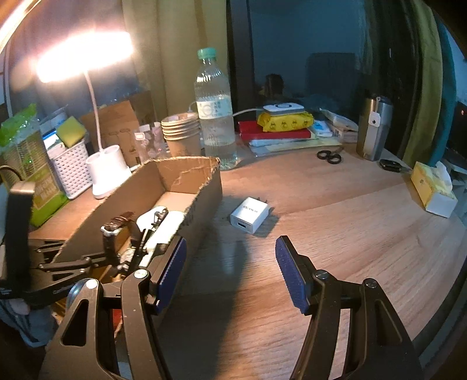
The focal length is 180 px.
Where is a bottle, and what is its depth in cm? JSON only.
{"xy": [211, 85], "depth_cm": 26.2}
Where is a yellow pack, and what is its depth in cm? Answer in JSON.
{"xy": [294, 122], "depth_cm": 39.6}
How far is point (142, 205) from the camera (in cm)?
25.8
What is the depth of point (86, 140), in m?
0.333
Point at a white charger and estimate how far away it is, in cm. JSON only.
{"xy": [252, 212], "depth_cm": 22.5}
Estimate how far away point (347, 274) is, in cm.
15.6
